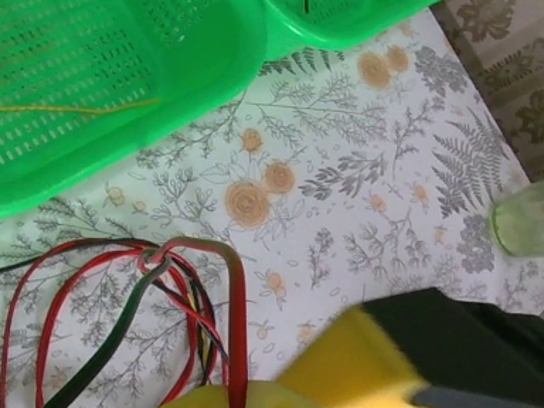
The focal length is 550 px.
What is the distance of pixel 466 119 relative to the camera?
2.028 ft

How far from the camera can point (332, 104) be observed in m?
0.52

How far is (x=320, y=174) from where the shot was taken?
0.49 metres

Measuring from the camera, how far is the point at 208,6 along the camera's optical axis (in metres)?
0.39

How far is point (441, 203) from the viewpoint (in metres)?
0.56

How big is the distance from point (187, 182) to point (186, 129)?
4.3cm

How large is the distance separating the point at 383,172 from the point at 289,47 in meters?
0.17

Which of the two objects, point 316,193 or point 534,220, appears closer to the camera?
point 316,193

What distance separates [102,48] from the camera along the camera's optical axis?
0.41m

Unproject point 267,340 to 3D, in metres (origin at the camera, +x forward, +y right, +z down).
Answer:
(0.420, -0.004, 0.104)

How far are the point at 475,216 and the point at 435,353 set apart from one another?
48.6 cm

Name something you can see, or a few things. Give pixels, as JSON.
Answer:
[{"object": "cables", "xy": [157, 257]}]

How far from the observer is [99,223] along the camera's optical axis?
0.38 meters

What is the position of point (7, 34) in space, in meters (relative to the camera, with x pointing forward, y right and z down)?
(0.374, -0.185, -0.119)

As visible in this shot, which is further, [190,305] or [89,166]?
[190,305]

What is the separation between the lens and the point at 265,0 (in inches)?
15.01

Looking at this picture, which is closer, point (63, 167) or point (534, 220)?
point (63, 167)

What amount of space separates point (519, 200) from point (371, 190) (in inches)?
6.20
